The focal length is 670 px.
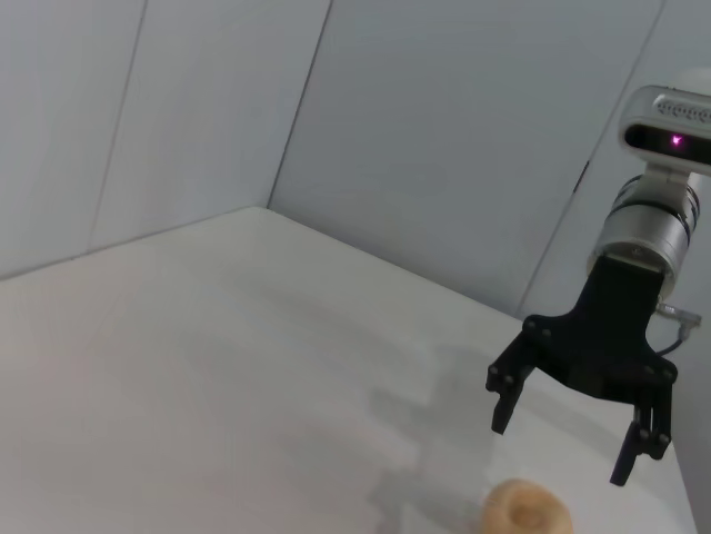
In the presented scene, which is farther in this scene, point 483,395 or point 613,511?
point 483,395

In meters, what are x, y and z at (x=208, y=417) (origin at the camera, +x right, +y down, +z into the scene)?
(-0.098, 0.103, 0.475)

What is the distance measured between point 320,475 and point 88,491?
151 millimetres

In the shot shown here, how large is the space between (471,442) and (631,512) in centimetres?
14.1

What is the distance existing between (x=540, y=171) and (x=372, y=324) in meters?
0.323

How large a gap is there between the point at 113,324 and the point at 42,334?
5.8 centimetres

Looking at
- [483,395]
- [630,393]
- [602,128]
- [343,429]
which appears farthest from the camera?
[602,128]

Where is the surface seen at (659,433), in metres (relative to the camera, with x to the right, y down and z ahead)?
(0.181, 0.095, 0.397)

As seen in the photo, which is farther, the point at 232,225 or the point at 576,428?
the point at 232,225

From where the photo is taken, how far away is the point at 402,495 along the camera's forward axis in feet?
1.554

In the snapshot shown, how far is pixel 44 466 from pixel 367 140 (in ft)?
2.108

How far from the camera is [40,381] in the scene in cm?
44.8

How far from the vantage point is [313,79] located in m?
0.924

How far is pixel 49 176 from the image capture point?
1.773 ft

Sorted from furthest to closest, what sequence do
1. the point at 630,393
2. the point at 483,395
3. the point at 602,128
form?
the point at 602,128 > the point at 483,395 > the point at 630,393

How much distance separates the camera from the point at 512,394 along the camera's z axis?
42.9 centimetres

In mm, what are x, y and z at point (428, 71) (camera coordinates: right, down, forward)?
(104, -257, 881)

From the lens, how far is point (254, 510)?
410 millimetres

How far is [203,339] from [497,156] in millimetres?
489

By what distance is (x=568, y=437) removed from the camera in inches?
25.37

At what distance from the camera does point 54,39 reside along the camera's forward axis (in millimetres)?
487

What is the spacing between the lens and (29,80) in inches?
18.93

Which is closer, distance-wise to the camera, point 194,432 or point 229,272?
point 194,432
